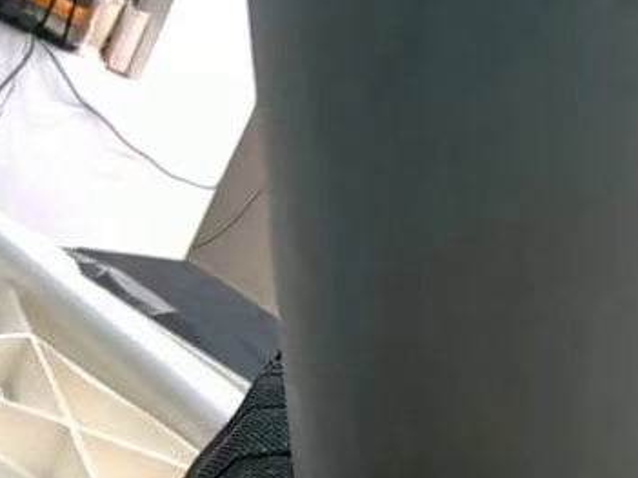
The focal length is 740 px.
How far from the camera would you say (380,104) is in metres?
0.044

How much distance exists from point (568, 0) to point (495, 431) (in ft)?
0.087

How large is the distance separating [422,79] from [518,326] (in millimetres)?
16

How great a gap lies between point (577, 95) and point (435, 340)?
1.7cm

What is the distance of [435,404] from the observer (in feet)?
0.157

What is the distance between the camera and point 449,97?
0.136ft

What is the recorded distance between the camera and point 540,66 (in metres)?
0.040

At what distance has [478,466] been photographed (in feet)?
0.157

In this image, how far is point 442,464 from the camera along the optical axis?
49mm

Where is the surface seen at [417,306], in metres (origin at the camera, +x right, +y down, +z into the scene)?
(0.006, 0.004, 0.046)

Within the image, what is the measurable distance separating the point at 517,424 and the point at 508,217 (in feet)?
0.046

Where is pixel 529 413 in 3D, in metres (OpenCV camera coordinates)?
(0.014, 0.011, 0.046)

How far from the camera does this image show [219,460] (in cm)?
7.1

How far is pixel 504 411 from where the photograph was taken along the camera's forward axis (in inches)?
1.82

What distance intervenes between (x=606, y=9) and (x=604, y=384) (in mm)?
22

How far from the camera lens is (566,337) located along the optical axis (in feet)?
0.144

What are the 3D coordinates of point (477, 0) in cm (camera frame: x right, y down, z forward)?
(0.9, -1.3, 4.0)
